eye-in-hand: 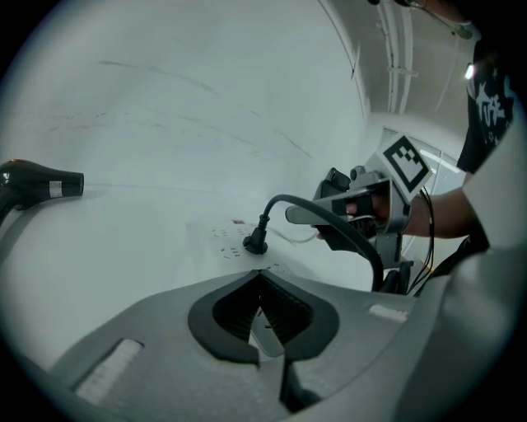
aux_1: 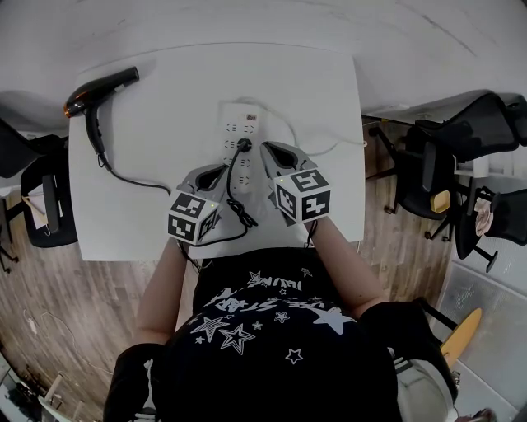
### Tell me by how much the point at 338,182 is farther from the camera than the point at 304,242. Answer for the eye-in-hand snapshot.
0.76 m

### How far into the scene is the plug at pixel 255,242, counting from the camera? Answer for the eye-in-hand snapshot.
0.17 m

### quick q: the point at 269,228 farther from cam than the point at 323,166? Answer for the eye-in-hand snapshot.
no

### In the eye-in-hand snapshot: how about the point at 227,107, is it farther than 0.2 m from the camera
yes

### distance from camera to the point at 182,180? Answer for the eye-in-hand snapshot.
0.34 m

